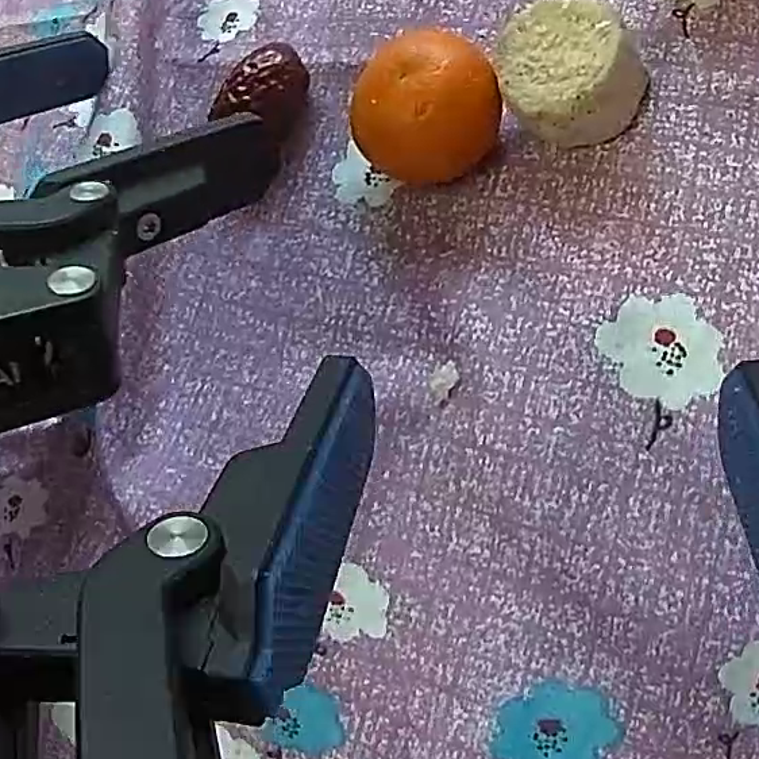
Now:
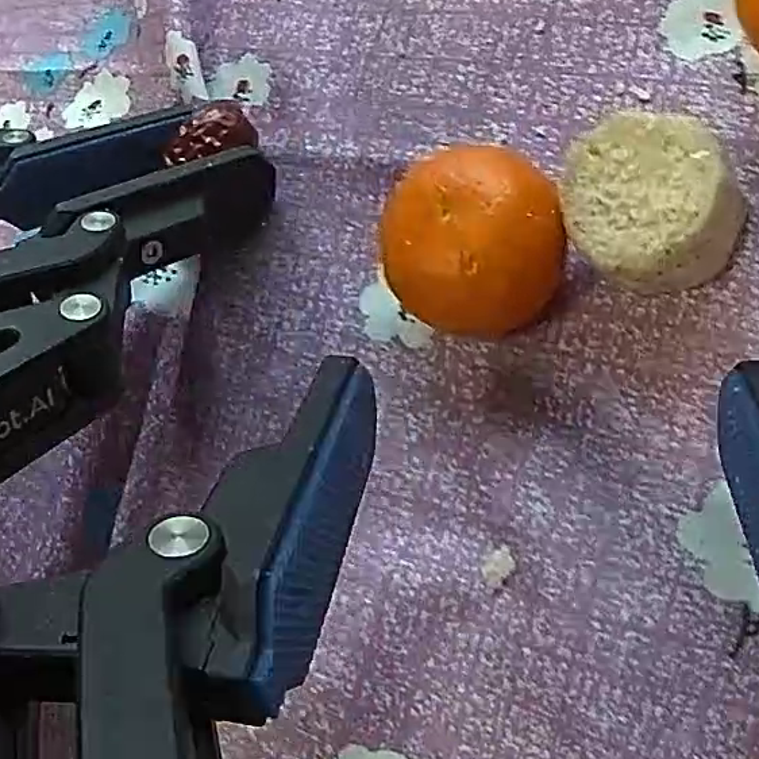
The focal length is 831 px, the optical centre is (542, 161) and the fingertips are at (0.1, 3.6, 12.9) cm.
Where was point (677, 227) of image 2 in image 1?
[586, 79]
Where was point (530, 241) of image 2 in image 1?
[470, 99]
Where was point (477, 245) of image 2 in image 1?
[428, 97]
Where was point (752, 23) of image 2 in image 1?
out of view
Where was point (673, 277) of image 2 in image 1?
[585, 125]
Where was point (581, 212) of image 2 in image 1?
[510, 73]
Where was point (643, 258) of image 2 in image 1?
[559, 104]
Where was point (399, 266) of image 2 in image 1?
[365, 124]
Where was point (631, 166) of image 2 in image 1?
[550, 37]
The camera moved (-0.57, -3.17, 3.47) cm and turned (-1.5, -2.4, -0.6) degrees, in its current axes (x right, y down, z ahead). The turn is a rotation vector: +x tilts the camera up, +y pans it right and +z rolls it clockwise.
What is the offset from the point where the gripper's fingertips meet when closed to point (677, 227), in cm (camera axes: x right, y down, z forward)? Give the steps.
Same point in image 1: (586, 79)
Lens distortion: small
Corrected for the turn = (586, 79) rotated by (1.5, 2.4, 0.6) degrees = (622, 57)
Parallax in y = 57 - 227 = -170 px
Pixels from centre = 57 - 161 = -104 px
Depth = (focal length * move down - pixels from centre * move ahead) / parallax = (831 * (-3.17) - (-104) * 3.47) / (-170) = (-2634.27 - (-360.88)) / (-170) = -2273.39 / (-170) = 13.4 cm
Right of the camera = (x - centre x) * depth / focal length = (677 - 542) * 13.4 / 831 = 2.2 cm
Down from the camera = (y - centre y) * depth / focal length = (227 - 161) * 13.4 / 831 = 1.1 cm
From the fingertips = (right, down, depth) - fingertips = (2.2, 1.1, 13.4) - (0.1, 3.6, 12.9) = (2.1, -2.5, 0.5) cm
Between the fingers? no
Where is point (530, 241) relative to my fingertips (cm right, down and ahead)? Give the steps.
Same point in image 1: (470, 99)
Lens distortion: small
Corrected for the turn = (470, 99) rotated by (1.5, 2.4, 0.6) degrees = (506, 77)
Parallax in y = 77 - 241 = -164 px
Pixels from centre = 77 - 161 = -84 px
Depth = (focal length * move down - pixels from centre * move ahead) / parallax = (831 * (-3.17) - (-84) * 3.47) / (-164) = (-2634.27 - (-291.48)) / (-164) = -2342.79 / (-164) = 14.3 cm
Right of the camera = (x - centre x) * depth / focal length = (530 - 542) * 14.3 / 831 = -0.2 cm
Down from the camera = (y - centre y) * depth / focal length = (241 - 161) * 14.3 / 831 = 1.4 cm
From the fingertips = (right, down, depth) - fingertips = (-0.2, 1.4, 14.3) - (0.1, 3.6, 12.9) = (-0.3, -2.2, 1.4) cm
Between the fingers? no
